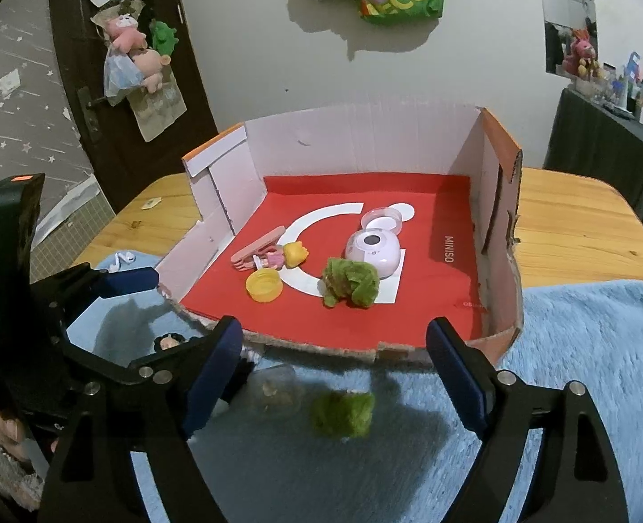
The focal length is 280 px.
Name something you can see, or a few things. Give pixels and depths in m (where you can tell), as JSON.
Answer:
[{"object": "blue towel", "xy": [603, 355]}, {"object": "green fuzzy ball", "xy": [343, 413], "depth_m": 0.133}, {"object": "cardboard box", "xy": [500, 211], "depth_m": 0.176}]

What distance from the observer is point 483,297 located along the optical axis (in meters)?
0.180

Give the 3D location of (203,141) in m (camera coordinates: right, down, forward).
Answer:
(-0.696, -0.688, 1.404)

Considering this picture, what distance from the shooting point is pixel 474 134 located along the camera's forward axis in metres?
0.222

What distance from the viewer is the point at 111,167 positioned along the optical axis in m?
0.887

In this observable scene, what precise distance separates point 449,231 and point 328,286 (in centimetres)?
13.0

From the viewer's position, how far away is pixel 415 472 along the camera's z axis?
4.55 inches

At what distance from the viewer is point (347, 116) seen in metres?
0.266

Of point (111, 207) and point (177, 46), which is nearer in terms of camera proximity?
point (111, 207)

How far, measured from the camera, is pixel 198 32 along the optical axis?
1.007m

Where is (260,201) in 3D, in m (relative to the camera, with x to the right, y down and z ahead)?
(-0.082, -0.079, 0.358)

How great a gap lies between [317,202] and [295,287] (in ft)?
0.438

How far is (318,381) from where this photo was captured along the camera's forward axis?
17.4 cm

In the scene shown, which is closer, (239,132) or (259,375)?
(259,375)

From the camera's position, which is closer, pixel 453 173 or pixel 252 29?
pixel 453 173

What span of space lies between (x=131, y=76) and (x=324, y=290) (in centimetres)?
121.0

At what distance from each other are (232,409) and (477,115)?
12.84 inches

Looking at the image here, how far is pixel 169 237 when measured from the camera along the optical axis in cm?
36.8
